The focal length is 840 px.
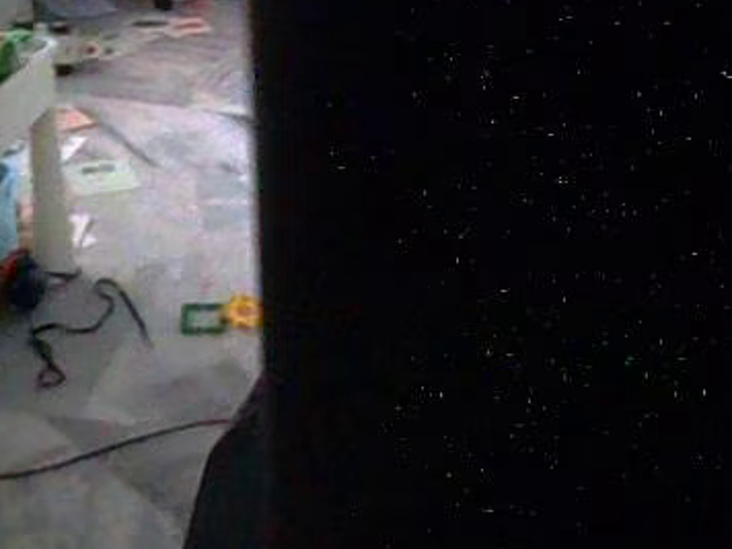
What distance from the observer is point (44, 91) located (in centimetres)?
114.2

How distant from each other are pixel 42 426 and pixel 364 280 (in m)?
1.130

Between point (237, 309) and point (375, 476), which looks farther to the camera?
point (237, 309)

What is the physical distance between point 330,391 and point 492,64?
30mm

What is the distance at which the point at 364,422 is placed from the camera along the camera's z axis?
72mm

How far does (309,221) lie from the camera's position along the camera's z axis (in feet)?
0.219

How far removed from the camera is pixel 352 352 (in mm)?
70

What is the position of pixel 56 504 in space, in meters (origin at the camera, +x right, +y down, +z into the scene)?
(-0.369, 0.272, 1.004)

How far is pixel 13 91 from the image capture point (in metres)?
1.048

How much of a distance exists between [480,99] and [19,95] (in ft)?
3.672

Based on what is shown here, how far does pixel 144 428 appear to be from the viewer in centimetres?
110.9

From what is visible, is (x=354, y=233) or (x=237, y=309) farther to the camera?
(x=237, y=309)

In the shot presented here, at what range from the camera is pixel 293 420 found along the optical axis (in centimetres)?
7.0

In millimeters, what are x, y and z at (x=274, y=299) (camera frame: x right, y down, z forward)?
(-8, 2, 68)

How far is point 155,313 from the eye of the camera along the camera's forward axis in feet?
4.259

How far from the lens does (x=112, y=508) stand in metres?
1.005

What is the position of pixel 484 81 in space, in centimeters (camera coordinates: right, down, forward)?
(0.9, -1.5, 6.4)

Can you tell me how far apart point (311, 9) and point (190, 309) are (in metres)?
1.284

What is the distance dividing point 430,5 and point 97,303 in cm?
131.8

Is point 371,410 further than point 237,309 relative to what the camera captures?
No
